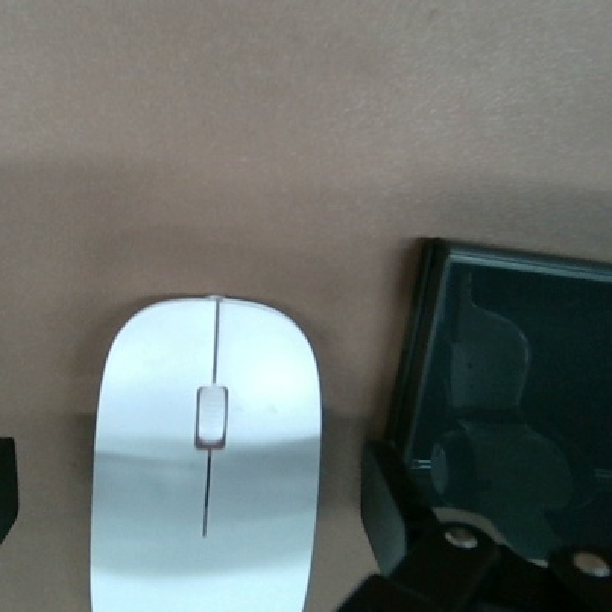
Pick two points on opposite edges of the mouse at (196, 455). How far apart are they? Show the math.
Physical span: about 5.4 cm
Endpoints: (95, 451), (320, 460)
Apparent span = sqrt((320 - 95)^2 + (460 - 451)^2) = 225 px
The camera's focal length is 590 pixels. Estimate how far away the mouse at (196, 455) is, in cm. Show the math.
Distance from the camera = focal length * physical span / apparent span = 590 * 5.4 / 225 = 14.2 cm
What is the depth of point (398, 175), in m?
0.15
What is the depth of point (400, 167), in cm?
15.1
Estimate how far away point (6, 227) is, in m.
0.15
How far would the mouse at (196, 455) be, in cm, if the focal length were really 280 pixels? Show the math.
Distance from the camera = focal length * physical span / apparent span = 280 * 5.4 / 225 = 6.7 cm
